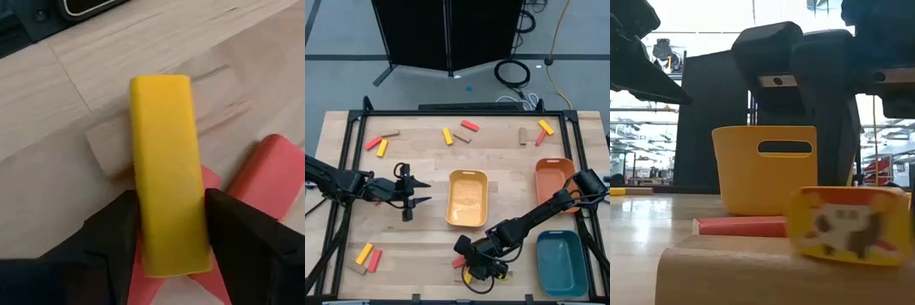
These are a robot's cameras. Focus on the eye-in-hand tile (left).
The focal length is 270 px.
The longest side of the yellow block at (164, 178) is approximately 7.1cm.
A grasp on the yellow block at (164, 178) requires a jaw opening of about 2.4cm.
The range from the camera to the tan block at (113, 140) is 11.0cm.
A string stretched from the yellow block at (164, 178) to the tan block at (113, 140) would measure 2.8cm.
